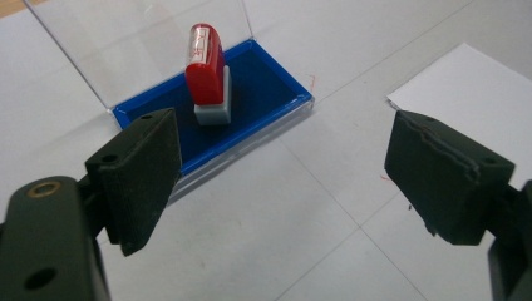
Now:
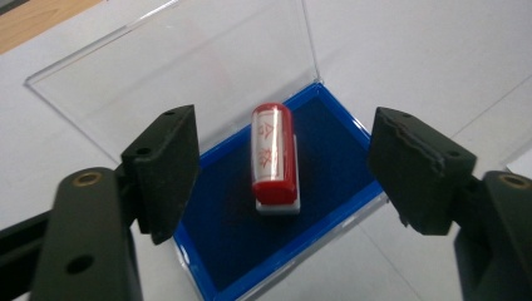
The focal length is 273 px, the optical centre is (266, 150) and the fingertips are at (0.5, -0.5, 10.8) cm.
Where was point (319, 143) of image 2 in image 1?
[250, 80]
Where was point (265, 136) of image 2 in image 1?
[196, 41]
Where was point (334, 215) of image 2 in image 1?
[257, 122]
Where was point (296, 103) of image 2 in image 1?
[233, 53]
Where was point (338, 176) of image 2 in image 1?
[262, 99]
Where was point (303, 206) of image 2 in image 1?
[232, 118]
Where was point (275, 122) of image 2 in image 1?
[204, 34]
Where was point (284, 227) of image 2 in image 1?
[217, 133]
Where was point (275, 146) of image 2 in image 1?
[202, 46]
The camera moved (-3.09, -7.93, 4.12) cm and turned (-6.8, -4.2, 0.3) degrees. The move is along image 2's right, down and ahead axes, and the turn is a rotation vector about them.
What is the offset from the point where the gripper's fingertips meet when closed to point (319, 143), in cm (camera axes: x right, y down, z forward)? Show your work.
Match in image 1: (250, 80)
Lens distortion: small
Without the rotation = (250, 80) rotated by (6.8, 4.2, -0.3) degrees = (269, 44)
Shift in y = 44 - 143 = -99 px
Pixels from centre = 44 - 150 = -106 px
Depth = (focal length · move down - pixels from centre · move ahead) / shift = (273 · (-7.93) - (-106) · 4.12) / (-99) = (-2164.89 - (-436.72)) / (-99) = -1728.17 / (-99) = 17.5 cm
Right of the camera = (x - centre x) · depth / focal length = (319 - 266) · 17.5 / 273 = 3.4 cm
Down from the camera = (y - centre y) · depth / focal length = (143 - 150) · 17.5 / 273 = -0.4 cm
From the fingertips = (right, down, depth) - fingertips = (3.4, -0.4, 17.5) - (0.5, -0.5, 10.8) = (2.9, 0.1, 6.7) cm
Is that point where the fingertips would close? no
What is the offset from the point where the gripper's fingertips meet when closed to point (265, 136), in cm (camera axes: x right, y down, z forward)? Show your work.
Match in image 1: (196, 41)
Lens distortion: small
Without the rotation = (196, 41) rotated by (6.8, 4.2, -0.3) degrees = (213, 4)
Shift in y = 4 - 136 = -132 px
Pixels from centre = 4 - 150 = -146 px
Depth = (focal length · move down - pixels from centre · move ahead) / shift = (273 · (-7.93) - (-146) · 4.12) / (-132) = (-2164.89 - (-601.52)) / (-132) = -1563.37 / (-132) = 11.8 cm
Right of the camera = (x - centre x) · depth / focal length = (265 - 266) · 11.8 / 273 = 0.0 cm
Down from the camera = (y - centre y) · depth / focal length = (136 - 150) · 11.8 / 273 = -0.6 cm
From the fingertips = (right, down, depth) - fingertips = (0.0, -0.6, 11.8) - (0.5, -0.5, 10.8) = (-0.5, -0.1, 1.0) cm
Is that point where the fingertips would close? maybe
